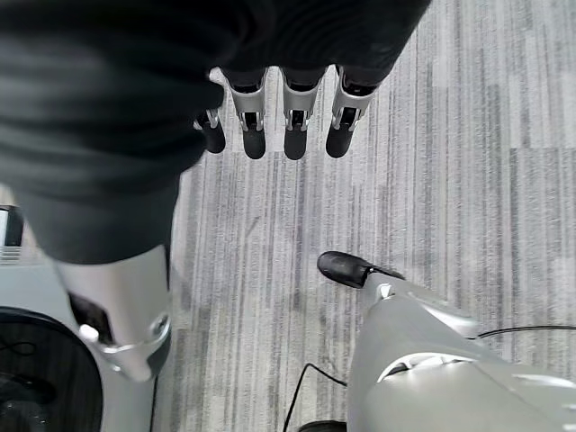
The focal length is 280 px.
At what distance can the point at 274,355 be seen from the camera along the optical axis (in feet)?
2.080

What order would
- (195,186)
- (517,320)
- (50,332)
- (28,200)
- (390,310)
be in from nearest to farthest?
(28,200)
(390,310)
(50,332)
(517,320)
(195,186)

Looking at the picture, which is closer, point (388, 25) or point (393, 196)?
point (388, 25)

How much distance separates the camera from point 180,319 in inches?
27.62

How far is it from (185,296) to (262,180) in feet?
1.126

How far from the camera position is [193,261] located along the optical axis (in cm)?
70.3

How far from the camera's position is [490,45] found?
1.957 ft

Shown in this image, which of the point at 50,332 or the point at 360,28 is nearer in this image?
the point at 360,28

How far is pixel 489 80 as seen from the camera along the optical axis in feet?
1.943

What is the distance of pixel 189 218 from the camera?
28.22 inches

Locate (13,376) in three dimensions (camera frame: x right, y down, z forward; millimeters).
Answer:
(-364, 205, 388)

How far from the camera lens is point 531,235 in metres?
0.557

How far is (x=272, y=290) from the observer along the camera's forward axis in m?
0.646

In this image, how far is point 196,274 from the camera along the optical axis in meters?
0.697

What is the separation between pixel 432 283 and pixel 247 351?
0.428 metres

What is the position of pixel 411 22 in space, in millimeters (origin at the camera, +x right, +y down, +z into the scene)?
(32, -48, 66)

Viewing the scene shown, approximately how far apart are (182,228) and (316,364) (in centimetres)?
45.3

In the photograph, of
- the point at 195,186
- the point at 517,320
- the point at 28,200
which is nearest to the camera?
the point at 28,200

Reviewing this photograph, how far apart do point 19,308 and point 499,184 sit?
859mm

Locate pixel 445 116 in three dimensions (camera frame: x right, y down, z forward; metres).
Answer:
(0.367, -0.243, 0.605)

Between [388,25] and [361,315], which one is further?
[361,315]

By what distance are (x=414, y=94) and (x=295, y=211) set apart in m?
0.367

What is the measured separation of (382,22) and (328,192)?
1.916ft
